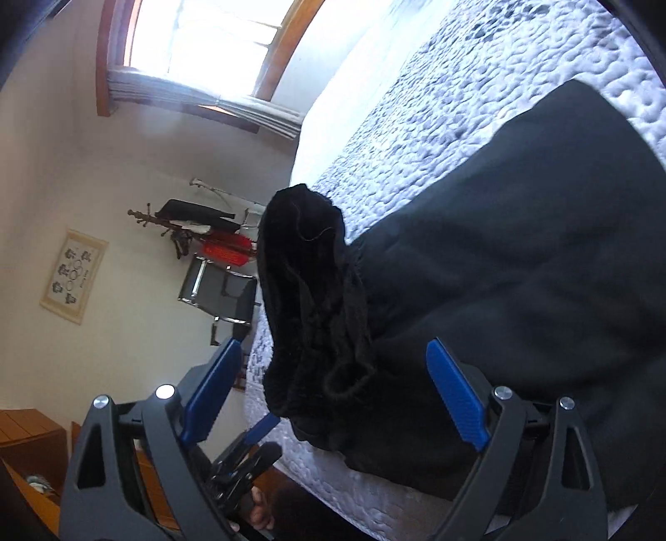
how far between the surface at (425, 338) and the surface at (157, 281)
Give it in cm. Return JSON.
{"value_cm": 255.5}
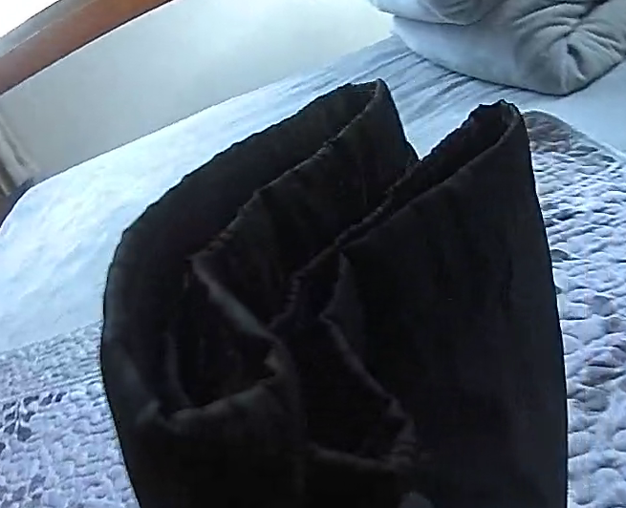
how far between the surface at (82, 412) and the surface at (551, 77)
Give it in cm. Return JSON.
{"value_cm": 77.7}
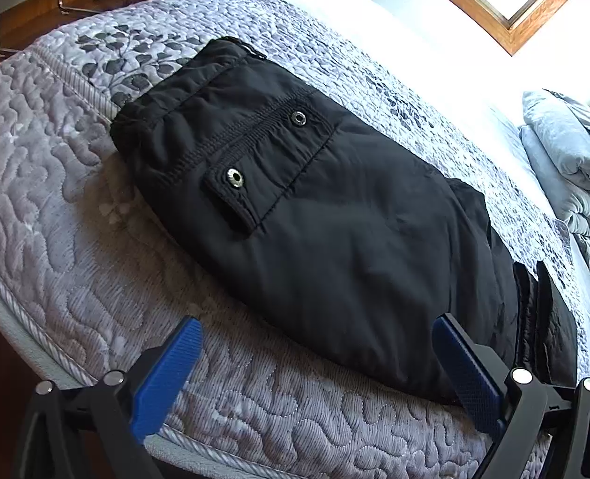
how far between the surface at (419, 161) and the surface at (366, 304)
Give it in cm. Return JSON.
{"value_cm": 17.5}
